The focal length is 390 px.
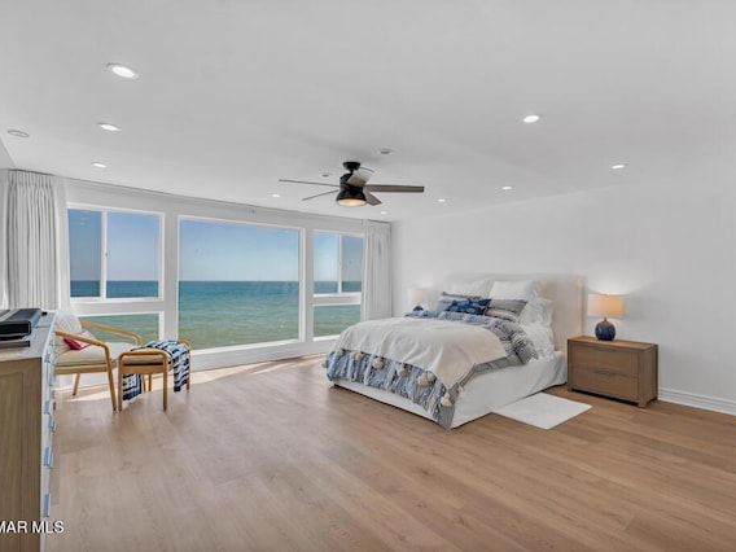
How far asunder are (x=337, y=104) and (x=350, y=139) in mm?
577

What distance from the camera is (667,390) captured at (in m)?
3.96

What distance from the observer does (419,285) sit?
266 inches

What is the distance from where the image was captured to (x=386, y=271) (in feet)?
23.7

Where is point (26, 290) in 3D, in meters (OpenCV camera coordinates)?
(-3.50, 0.15, 4.09)

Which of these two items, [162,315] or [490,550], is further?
[162,315]

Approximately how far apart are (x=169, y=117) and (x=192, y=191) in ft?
7.75

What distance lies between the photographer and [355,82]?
2111 millimetres

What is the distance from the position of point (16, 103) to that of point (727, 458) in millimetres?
5315

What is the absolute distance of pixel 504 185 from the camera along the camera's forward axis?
14.2ft

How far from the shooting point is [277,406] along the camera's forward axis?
3881 mm

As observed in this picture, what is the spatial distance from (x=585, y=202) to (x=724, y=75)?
2773 millimetres

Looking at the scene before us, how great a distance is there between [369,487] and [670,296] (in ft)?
12.1

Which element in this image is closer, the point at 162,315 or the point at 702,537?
the point at 702,537

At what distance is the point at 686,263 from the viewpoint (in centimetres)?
385

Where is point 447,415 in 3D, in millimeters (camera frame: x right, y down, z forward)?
(690, 1199, 3300)

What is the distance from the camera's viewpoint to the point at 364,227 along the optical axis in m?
6.94

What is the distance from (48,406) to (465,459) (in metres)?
2.56

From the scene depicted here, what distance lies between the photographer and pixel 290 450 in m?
2.91

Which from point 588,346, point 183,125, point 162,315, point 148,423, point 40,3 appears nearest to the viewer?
point 40,3

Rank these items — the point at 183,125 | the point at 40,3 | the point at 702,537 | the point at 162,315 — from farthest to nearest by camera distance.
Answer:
the point at 162,315 → the point at 183,125 → the point at 702,537 → the point at 40,3

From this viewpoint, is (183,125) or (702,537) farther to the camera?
(183,125)

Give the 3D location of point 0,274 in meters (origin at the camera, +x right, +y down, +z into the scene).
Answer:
(-3.58, -0.02, 3.90)
